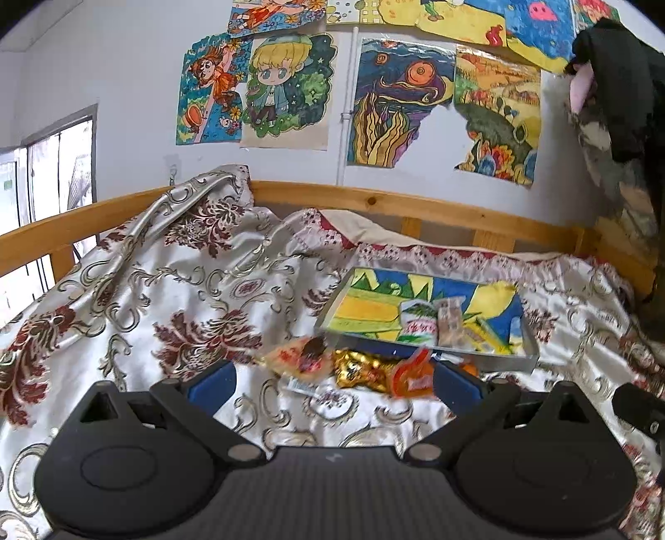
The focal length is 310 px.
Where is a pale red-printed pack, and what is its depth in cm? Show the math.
Pixel: (297, 357)
Edges: (259, 359), (333, 359)
Size in the image = 333 - 259 = 74 px
Real size ≈ 9.6 cm
Depth = focal length * real size / size in the image = 310 * 9.6 / 74 = 40.2 cm
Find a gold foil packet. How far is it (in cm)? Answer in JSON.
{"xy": [362, 369], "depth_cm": 40.2}
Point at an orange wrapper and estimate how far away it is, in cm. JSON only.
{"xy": [409, 376], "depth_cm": 34.7}
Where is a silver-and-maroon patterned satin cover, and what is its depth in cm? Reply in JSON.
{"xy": [179, 299], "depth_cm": 42.6}
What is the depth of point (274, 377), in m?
0.377
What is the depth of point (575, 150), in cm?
62.1
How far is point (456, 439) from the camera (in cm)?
6.2
